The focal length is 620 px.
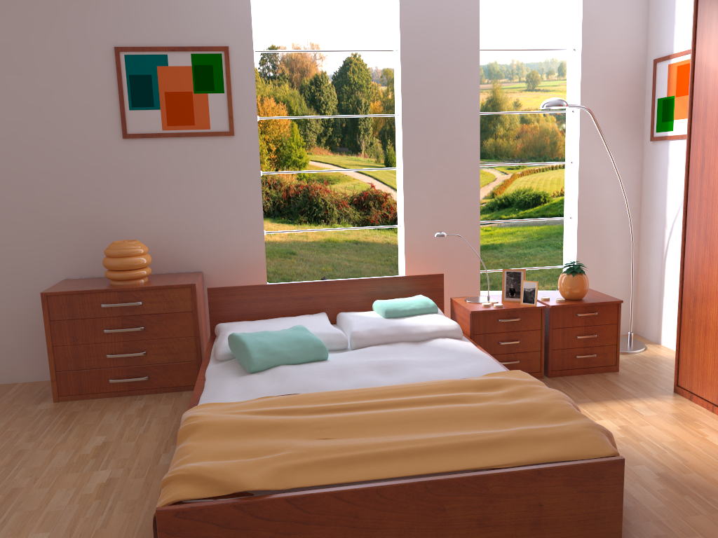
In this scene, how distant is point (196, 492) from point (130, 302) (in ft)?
5.95

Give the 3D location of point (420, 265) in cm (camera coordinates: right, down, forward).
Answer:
(40, -3, 406)

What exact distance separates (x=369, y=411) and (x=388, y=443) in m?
0.28

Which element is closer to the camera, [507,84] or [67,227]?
[67,227]

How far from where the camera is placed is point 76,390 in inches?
136

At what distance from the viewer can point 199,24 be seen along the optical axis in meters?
3.63

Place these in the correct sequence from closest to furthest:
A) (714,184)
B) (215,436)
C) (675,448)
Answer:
(215,436) < (675,448) < (714,184)

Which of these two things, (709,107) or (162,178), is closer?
(709,107)

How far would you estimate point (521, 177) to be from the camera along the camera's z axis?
5.97m

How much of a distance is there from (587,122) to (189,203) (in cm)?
261

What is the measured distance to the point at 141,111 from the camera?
144 inches

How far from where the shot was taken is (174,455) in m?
2.08

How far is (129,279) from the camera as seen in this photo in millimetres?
3500

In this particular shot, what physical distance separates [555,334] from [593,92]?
1.67 meters

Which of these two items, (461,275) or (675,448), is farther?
(461,275)

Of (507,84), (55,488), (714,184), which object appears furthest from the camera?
(507,84)

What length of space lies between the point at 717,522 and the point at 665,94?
275 centimetres

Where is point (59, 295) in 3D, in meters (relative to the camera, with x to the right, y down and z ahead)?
(-1.62, 0.14, 3.35)

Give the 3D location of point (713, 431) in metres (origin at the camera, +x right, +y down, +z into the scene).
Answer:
(1.60, 0.73, 2.80)

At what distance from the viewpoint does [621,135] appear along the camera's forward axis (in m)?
4.14

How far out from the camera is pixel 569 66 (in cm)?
418

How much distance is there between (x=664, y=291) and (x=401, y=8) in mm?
2461

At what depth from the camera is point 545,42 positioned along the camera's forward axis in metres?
5.74
